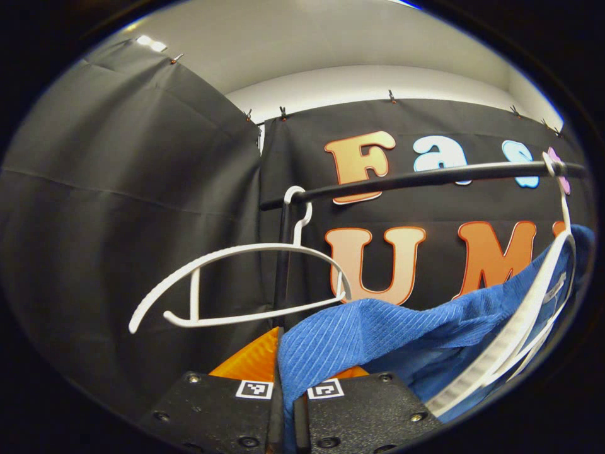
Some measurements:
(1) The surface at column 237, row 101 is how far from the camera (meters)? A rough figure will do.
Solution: Around 1.65 meters
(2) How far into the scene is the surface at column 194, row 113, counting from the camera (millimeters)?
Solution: Around 525 millimeters
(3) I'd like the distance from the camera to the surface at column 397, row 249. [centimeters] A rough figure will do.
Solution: Around 58 centimeters
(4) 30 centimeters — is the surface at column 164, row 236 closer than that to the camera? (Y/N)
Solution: N
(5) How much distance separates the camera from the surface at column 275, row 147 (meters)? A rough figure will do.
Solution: Around 0.90 meters
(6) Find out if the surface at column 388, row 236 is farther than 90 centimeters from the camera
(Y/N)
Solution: N
